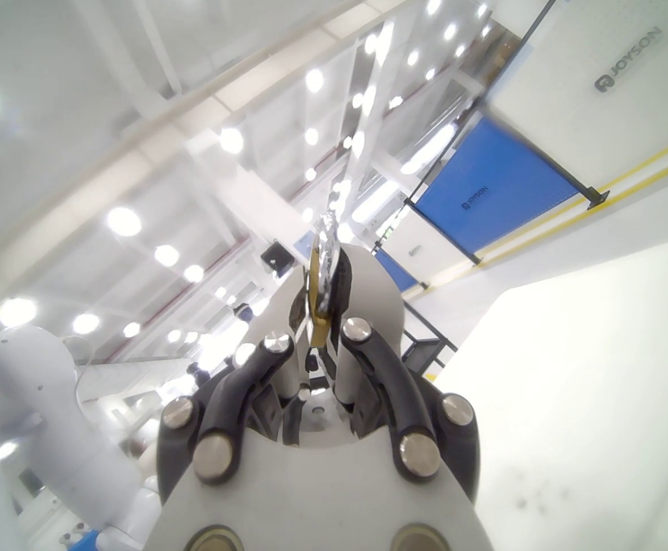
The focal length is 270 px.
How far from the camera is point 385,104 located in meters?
4.477

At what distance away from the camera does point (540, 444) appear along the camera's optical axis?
0.305 meters

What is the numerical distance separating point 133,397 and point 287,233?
15.828ft

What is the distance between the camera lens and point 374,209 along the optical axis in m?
5.858

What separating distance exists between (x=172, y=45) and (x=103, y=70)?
0.654m

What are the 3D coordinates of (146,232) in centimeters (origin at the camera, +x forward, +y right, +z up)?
(362.0, -256.7, 59.7)

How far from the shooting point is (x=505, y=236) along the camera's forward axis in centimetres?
274.6

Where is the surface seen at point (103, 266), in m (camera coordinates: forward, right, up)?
(3.456, -3.071, 0.115)

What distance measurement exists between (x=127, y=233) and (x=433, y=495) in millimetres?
4260

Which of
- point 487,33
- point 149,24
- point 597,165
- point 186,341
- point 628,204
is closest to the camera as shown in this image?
point 628,204

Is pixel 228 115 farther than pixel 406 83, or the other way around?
pixel 406 83

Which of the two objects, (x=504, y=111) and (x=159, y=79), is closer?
(x=504, y=111)

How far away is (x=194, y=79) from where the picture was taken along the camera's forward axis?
8.956ft

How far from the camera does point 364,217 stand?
589.6 centimetres

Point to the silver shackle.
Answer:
(326, 246)

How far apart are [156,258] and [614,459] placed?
4.889 m

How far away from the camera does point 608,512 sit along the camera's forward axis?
0.200 m

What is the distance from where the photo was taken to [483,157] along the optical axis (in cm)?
223.7

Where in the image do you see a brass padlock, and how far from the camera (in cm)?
(318,317), 16.5 cm
